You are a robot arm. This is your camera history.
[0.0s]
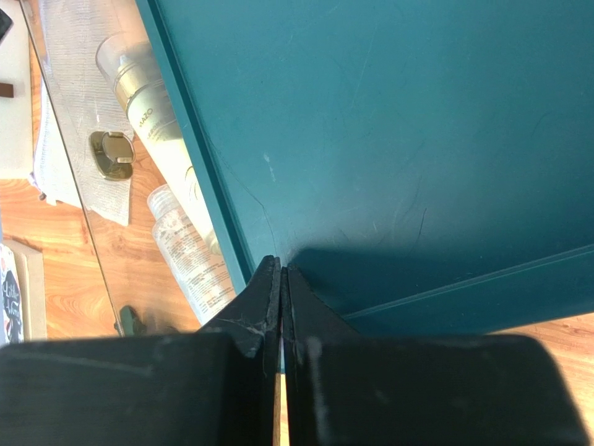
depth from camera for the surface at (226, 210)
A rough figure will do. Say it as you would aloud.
sixteen centimetres
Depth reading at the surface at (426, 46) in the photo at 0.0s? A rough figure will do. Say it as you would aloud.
eleven centimetres
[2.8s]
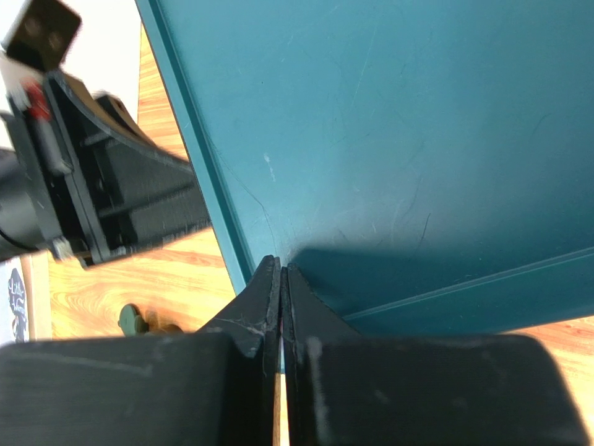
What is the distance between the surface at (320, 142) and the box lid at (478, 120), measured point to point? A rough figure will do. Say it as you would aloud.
five centimetres
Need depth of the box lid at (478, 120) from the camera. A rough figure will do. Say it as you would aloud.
ten centimetres
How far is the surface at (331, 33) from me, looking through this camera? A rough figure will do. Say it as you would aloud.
twelve centimetres
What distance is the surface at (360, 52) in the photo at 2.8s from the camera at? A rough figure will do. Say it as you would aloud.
twelve centimetres
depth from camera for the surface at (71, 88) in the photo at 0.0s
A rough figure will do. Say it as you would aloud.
fifty-four centimetres
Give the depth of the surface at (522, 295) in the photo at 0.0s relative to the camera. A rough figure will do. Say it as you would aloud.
ten centimetres
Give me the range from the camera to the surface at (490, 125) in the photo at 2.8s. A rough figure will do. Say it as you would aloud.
ten centimetres
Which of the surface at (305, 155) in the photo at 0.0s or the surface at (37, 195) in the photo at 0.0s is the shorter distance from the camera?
the surface at (305, 155) in the photo at 0.0s
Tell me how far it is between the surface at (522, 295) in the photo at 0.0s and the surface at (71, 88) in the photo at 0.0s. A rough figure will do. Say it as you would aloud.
sixty-one centimetres
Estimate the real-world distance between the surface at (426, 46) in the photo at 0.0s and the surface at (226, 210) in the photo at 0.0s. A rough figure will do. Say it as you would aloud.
nine centimetres
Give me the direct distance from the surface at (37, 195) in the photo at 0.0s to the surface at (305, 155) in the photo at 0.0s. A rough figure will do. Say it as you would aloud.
sixty-six centimetres
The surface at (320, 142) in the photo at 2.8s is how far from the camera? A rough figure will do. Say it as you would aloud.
thirteen centimetres
